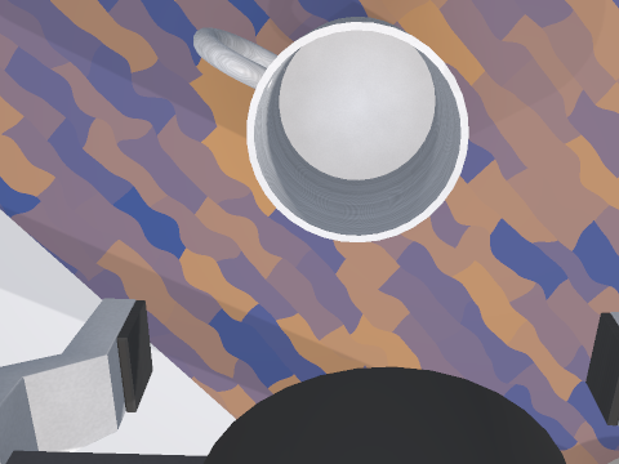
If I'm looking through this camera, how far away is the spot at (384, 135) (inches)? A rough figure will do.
approximately 15in
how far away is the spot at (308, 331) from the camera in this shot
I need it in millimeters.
approximately 412mm
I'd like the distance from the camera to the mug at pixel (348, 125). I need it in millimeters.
approximately 368mm
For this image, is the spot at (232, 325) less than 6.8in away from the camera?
nope
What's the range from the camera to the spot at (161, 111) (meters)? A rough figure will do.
approximately 0.38m
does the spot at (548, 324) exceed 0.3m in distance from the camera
yep
